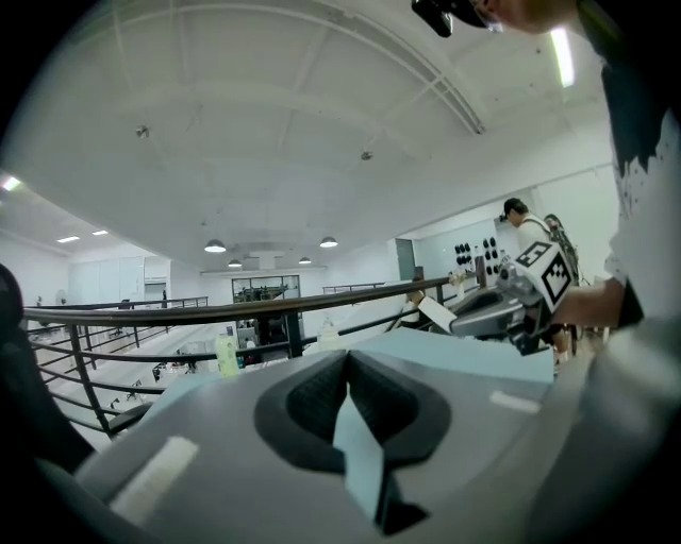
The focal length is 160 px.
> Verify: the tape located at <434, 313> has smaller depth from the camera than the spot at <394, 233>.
Yes
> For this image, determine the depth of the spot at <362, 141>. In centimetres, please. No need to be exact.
About 268 centimetres
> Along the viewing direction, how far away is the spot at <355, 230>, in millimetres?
About 5603 millimetres
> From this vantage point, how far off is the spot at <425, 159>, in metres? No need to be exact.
About 2.97 metres
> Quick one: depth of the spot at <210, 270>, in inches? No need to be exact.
About 221 inches
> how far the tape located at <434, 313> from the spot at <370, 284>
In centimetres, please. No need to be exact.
About 539 centimetres
